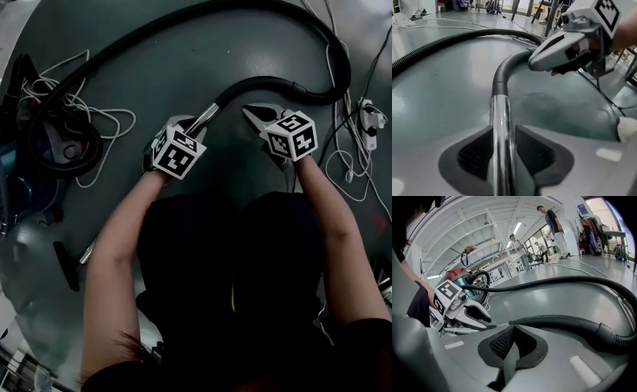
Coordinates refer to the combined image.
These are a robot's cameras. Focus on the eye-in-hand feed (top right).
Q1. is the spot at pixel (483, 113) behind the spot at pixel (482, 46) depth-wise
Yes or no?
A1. no

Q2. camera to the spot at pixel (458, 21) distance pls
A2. approximately 25.7 inches

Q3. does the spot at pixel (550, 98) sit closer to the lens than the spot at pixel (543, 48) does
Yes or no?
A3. no

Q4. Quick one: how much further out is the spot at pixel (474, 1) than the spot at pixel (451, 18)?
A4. approximately 45.1 inches

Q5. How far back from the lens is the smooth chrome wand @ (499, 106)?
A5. approximately 6.4 inches

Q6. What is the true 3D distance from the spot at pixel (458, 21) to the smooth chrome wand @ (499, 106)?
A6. approximately 41.6 inches

